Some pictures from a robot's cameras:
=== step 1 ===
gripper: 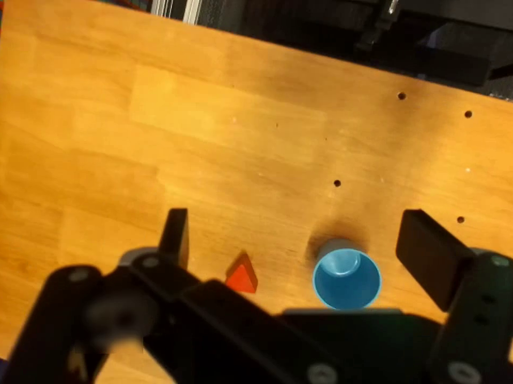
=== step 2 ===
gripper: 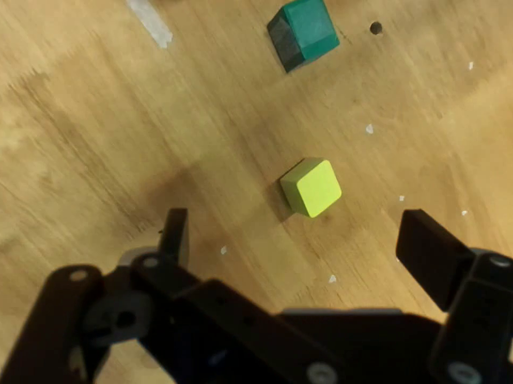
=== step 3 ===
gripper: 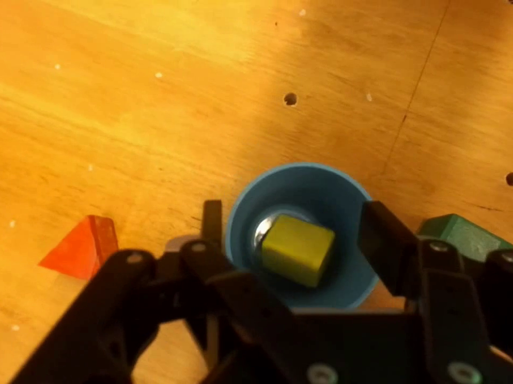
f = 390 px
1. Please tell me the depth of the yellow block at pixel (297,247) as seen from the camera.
Depth: 0.220m.
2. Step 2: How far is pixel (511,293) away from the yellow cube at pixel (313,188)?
Looks like 0.177m.
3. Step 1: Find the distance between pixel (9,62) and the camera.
Roughly 0.556m from the viewpoint.
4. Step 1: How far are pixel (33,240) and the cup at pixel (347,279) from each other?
Roughly 0.486m in a straight line.
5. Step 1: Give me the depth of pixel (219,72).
Somewhere near 0.526m.
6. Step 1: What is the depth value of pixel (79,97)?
Roughly 0.554m from the viewpoint.
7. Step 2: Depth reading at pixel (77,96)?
Roughly 0.265m from the viewpoint.
